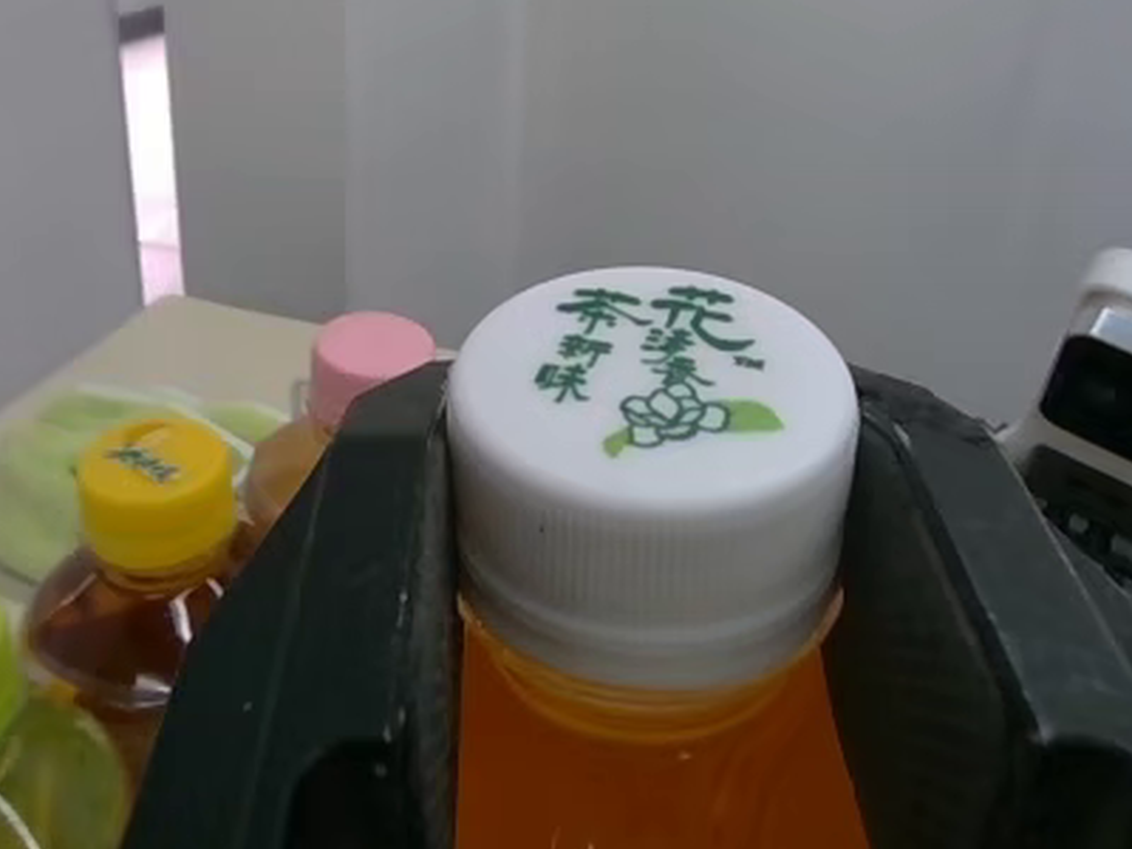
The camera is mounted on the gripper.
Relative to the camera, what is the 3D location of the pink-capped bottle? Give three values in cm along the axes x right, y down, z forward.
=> (-3.2, 1.3, 26.0)
